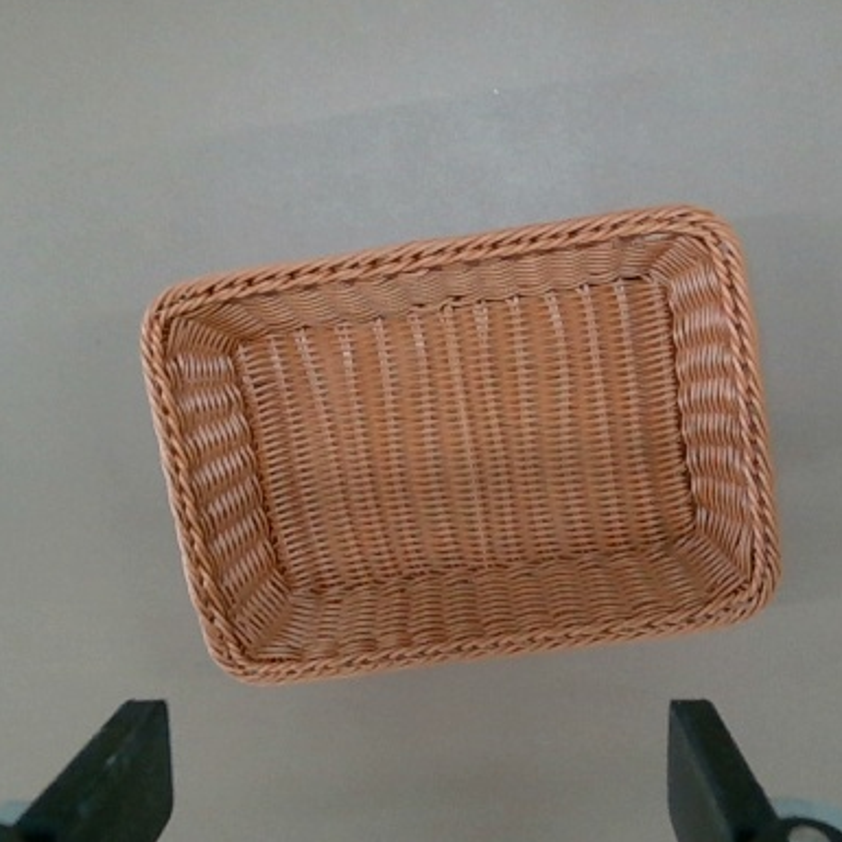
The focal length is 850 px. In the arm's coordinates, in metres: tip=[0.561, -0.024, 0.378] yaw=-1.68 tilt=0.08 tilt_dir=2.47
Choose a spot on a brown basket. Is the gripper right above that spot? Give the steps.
Brown basket: at (471, 445)
Spot straight below the gripper: (485, 402)
Error right in the picture ≈ -0.009 m
Error up in the picture ≈ -0.027 m
Picture right, in the arm's axes = (cos(yaw), sin(yaw)) = (cos(-1.68), sin(-1.68)) = (-0.109, -0.994)
Picture up, in the arm's axes = (-sin(yaw), cos(yaw)) = (0.994, -0.109)
Move = error right × picture right + error up × picture up = -0.009 × (-0.109, -0.994) + (-0.027) × (0.994, -0.109) = (-0.026, 0.012) m
Goal = tip + move = (0.561, -0.024) + (-0.026, 0.012) = (0.535, -0.012) m
Distance to move = √((-0.026)² + 0.012²) = 0.029 m
Lined up (within 0.02 m)? 0.029 ≥ 0.02, so no
